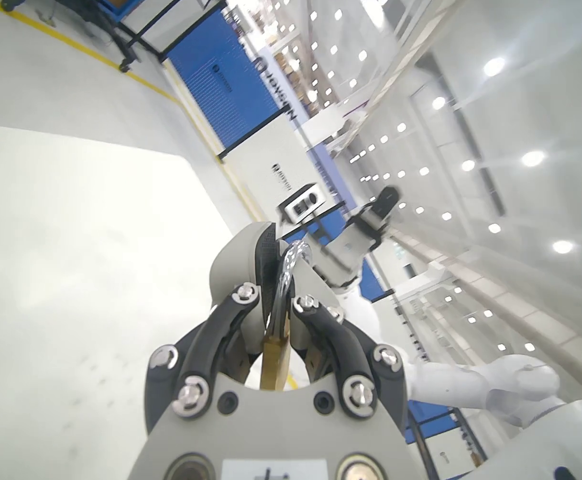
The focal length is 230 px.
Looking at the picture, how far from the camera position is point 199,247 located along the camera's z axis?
505mm

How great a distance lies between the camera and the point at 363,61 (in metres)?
5.179

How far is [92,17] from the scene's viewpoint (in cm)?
155.7

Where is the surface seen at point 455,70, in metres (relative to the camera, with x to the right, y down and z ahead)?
(2.739, -2.819, 3.691)

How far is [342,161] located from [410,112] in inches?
86.95

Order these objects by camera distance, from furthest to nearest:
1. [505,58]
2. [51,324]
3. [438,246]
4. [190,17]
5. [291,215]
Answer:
[438,246]
[505,58]
[190,17]
[291,215]
[51,324]

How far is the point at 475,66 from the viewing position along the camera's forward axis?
3.365 metres

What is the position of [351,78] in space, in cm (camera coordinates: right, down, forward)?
(156.2, -415.9, 587.1)

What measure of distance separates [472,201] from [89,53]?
6513 millimetres

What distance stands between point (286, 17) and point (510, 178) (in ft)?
19.697

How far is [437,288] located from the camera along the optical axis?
19.076 ft

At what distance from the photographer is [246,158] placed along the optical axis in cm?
315.4

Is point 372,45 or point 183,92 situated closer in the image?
point 183,92

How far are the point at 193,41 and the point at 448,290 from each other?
7154mm

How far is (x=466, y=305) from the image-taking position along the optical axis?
554.7 centimetres

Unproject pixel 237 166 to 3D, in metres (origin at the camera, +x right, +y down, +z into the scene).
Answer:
(-0.752, -1.039, 3.199)

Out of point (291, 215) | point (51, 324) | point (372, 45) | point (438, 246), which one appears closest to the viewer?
point (51, 324)

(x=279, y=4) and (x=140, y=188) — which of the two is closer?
(x=140, y=188)

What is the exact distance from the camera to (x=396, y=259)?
255.20 inches

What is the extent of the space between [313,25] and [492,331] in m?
8.577

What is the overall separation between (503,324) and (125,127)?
727.3cm

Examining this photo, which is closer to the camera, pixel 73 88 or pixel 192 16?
pixel 73 88

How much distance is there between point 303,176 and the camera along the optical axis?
3.118 metres
